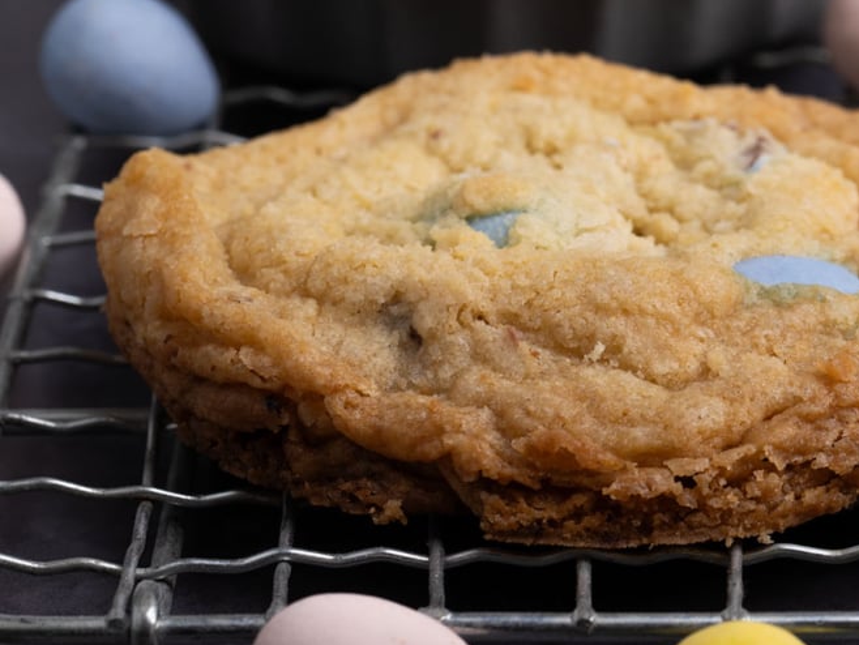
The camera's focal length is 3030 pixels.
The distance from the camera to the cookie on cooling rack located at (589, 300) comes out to 304 mm.
